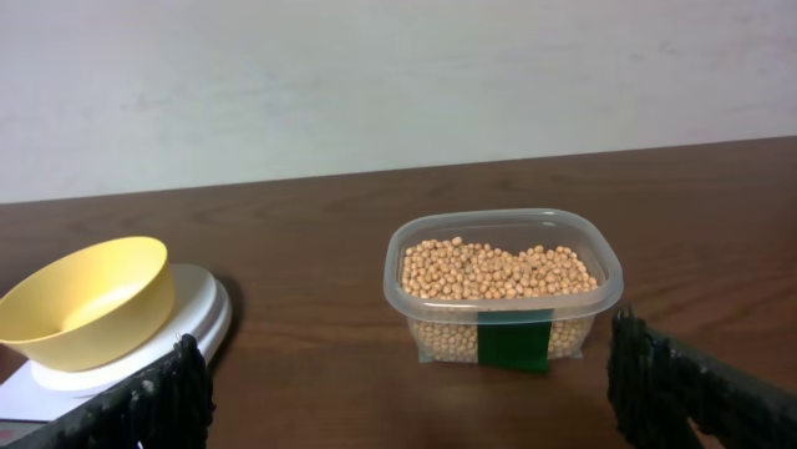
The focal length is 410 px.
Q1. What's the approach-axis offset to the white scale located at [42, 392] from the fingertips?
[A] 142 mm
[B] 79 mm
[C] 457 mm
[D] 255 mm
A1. A

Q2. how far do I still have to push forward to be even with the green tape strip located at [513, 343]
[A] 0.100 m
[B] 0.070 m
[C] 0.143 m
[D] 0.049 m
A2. C

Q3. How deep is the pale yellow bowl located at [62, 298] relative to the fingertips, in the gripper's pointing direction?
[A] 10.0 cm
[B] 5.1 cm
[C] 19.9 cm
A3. C

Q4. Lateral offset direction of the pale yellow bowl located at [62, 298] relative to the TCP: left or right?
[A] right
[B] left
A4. B

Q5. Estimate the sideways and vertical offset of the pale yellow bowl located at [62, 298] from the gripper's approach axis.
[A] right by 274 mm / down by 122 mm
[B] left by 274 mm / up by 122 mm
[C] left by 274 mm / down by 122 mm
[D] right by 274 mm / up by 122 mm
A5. C

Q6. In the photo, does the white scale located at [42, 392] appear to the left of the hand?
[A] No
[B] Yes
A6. B

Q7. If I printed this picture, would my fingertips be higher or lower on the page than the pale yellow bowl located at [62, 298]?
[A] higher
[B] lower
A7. B

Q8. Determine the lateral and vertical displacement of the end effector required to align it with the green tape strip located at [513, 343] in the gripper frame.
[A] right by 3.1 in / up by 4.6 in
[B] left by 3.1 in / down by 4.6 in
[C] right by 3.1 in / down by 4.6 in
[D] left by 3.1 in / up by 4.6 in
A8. C

